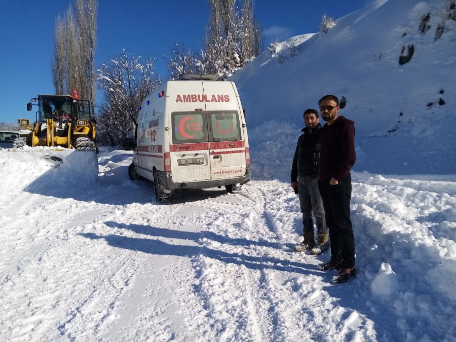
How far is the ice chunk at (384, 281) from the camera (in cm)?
286.7
